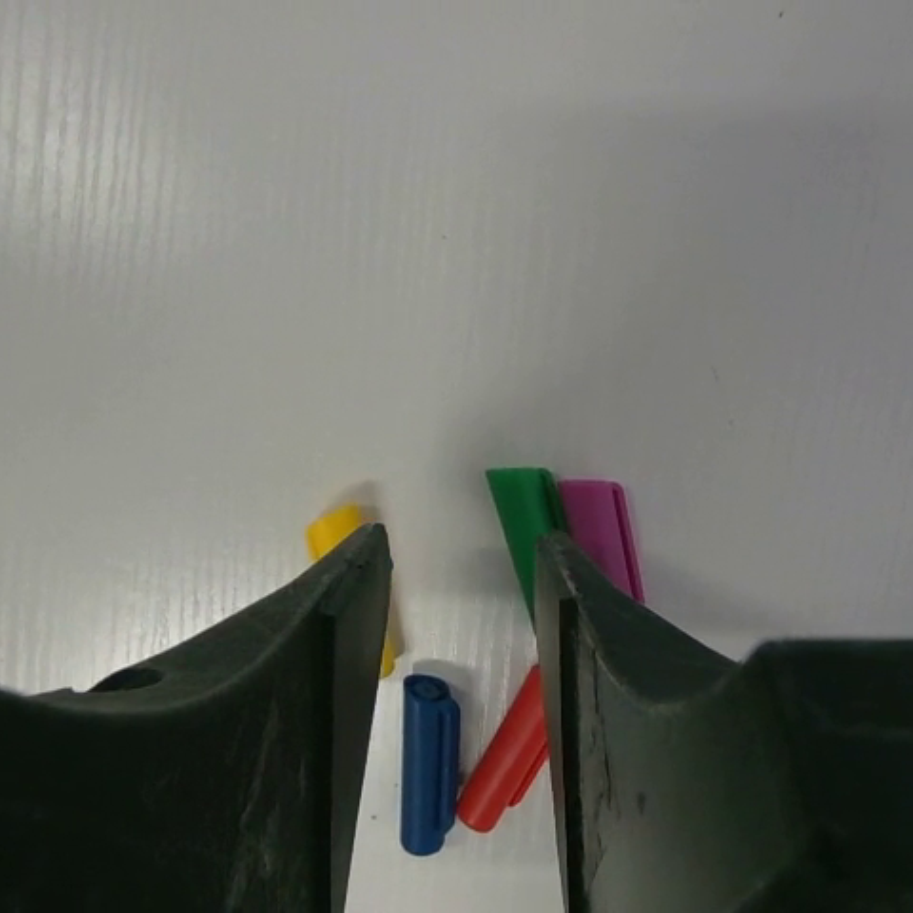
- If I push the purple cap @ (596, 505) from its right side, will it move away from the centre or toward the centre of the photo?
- Toward the centre
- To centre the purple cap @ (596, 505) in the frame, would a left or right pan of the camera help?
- Right
